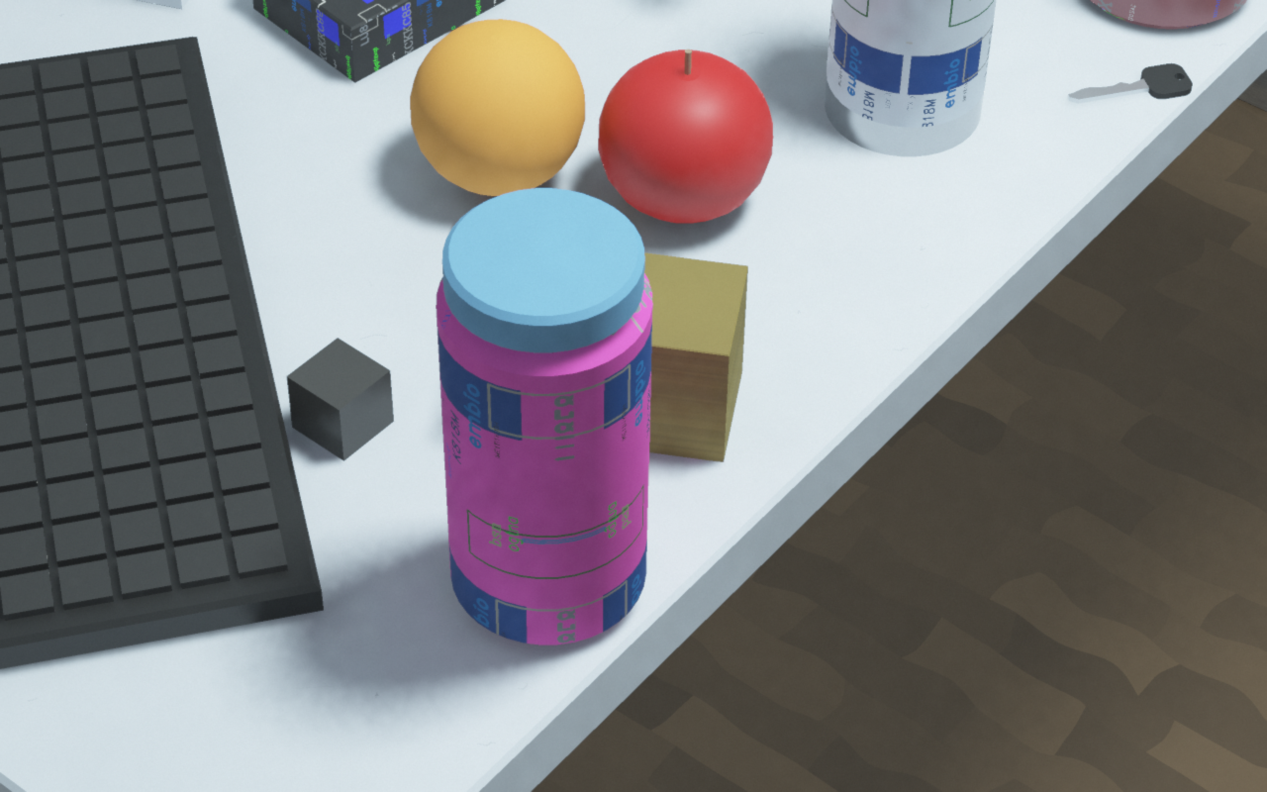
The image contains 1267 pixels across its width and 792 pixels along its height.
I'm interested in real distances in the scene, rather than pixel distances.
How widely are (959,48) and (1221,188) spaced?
1.328m

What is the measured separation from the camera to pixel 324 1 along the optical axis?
1091 mm

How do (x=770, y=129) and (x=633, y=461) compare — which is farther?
(x=770, y=129)

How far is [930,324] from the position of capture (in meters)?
1.005

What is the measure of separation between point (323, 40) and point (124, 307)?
0.170 metres

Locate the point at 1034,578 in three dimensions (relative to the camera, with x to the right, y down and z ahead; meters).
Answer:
(0.294, 0.134, 2.004)

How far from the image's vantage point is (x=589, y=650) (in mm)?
895

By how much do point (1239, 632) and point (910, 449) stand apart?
0.942 ft

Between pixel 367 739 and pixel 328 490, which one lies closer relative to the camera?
pixel 367 739

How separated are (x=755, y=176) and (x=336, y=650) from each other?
25.1 cm

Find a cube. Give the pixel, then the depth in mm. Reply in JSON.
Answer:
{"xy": [341, 398], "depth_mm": 939}

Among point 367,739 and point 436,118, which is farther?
point 436,118

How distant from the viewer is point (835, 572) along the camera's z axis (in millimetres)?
2005

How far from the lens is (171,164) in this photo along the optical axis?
1037mm

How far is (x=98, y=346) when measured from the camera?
96.7cm

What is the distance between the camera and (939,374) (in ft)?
3.325

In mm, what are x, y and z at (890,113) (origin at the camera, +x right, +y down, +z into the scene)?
(99, -109, 1057)

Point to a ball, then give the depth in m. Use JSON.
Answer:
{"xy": [497, 107], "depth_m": 1.004}

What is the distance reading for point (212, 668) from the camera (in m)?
0.888
